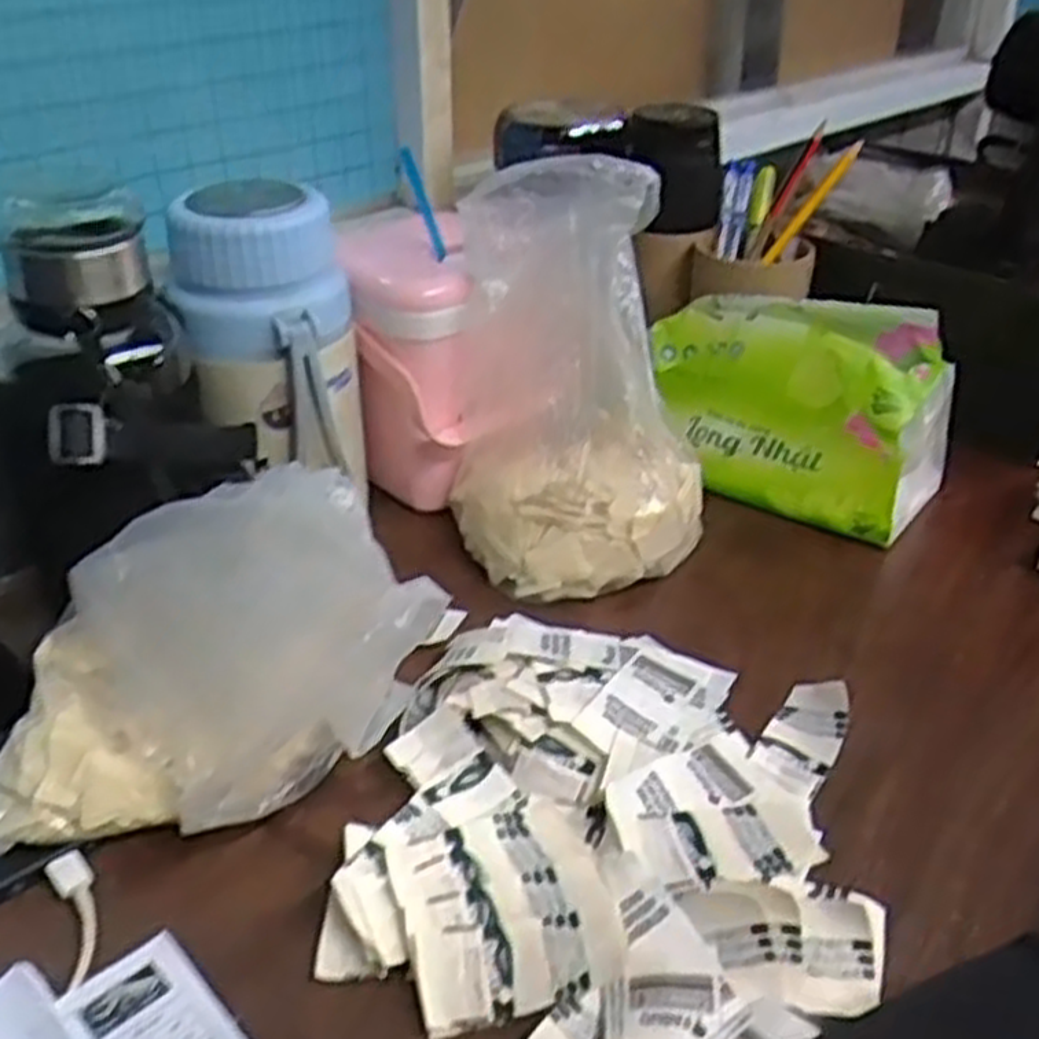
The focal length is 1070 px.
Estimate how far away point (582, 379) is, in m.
0.525
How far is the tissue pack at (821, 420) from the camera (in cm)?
68.2
